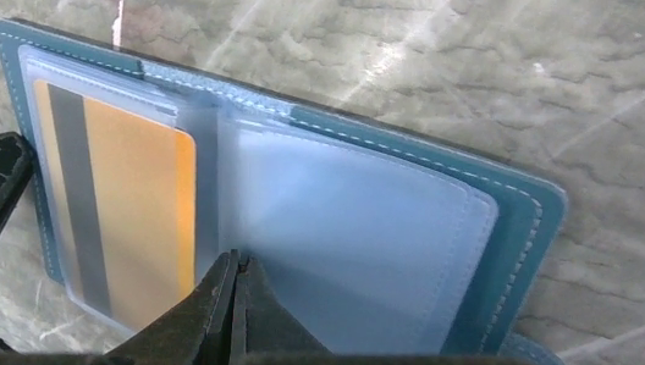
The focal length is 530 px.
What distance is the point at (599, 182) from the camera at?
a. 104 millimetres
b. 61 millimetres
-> a
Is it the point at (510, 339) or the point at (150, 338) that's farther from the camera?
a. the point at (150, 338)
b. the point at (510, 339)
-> b
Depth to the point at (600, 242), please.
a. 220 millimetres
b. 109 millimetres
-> b
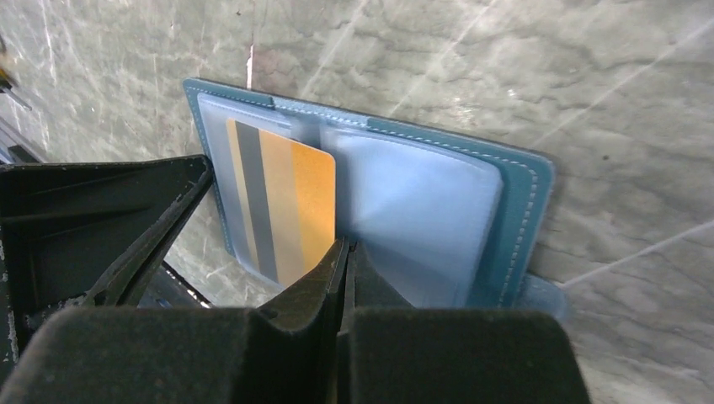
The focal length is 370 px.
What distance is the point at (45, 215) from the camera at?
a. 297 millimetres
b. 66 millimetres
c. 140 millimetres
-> c
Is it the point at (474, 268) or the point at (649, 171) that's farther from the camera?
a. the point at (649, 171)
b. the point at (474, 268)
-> b
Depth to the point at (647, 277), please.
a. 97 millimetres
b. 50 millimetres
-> a
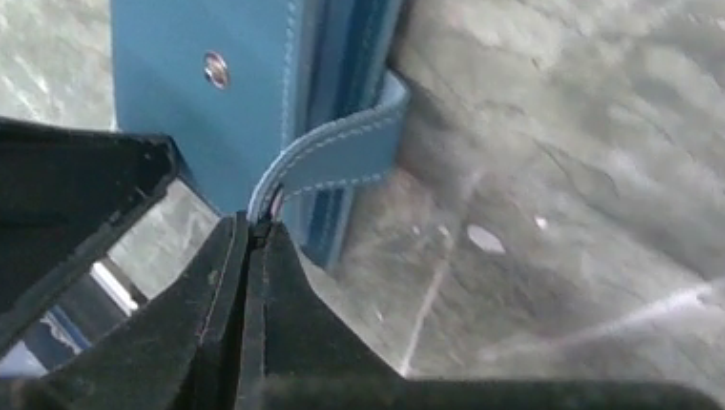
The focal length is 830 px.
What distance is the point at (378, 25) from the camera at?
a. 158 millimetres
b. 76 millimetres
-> a
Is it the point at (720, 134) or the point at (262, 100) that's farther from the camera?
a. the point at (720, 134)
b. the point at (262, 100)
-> b
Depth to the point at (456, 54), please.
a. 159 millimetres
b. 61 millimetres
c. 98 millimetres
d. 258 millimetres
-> a
